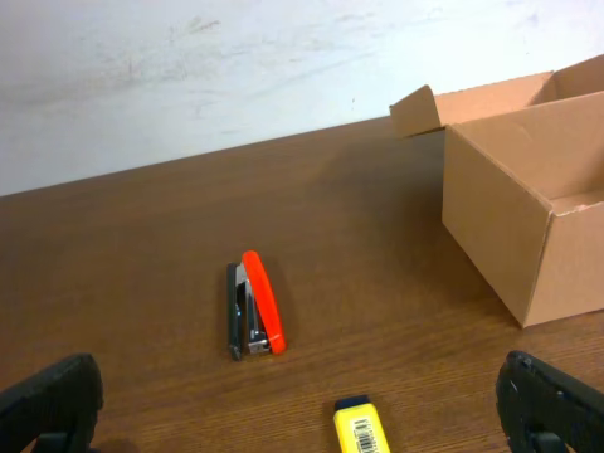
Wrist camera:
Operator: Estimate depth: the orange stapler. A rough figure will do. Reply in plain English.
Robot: 32 cm.
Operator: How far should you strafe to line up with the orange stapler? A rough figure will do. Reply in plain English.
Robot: Looks like 4 cm to the left.
